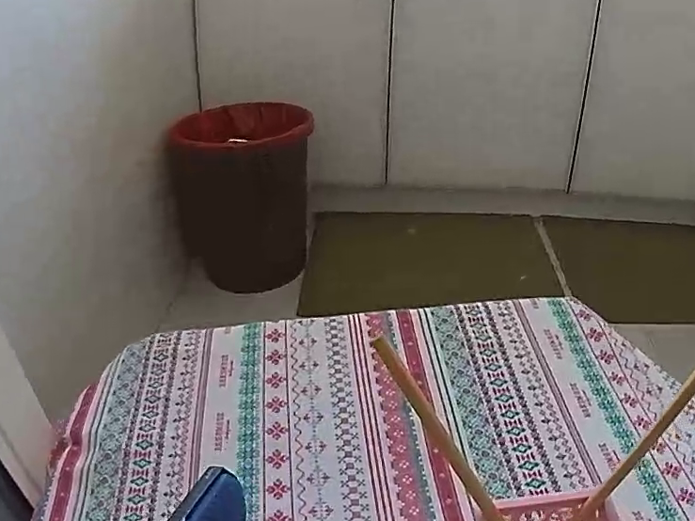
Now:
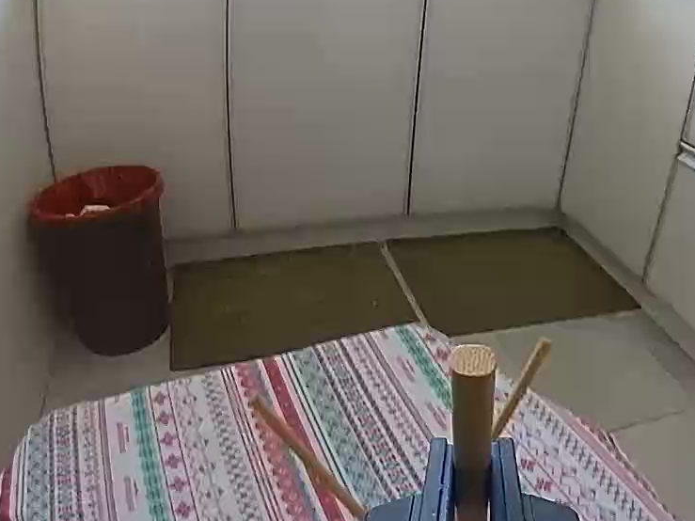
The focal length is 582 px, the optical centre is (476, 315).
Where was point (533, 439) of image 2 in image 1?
[683, 443]
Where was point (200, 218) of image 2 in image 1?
[350, 167]
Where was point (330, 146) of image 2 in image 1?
[494, 109]
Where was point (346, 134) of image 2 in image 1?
[512, 99]
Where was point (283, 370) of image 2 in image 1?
[417, 325]
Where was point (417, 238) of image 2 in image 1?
[572, 217]
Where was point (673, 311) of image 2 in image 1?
out of view
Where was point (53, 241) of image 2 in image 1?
[188, 169]
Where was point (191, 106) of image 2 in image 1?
[351, 52]
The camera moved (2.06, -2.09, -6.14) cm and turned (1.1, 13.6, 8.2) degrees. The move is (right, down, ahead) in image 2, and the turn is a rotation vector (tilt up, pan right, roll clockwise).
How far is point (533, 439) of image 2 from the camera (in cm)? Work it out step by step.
In image 1: (683, 443)
Lens distortion: too large to triangulate
Estimated depth ≈ 57.0 cm
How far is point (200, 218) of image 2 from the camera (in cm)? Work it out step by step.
In image 1: (350, 167)
Lens distortion: too large to triangulate
Estimated depth ≈ 115.9 cm
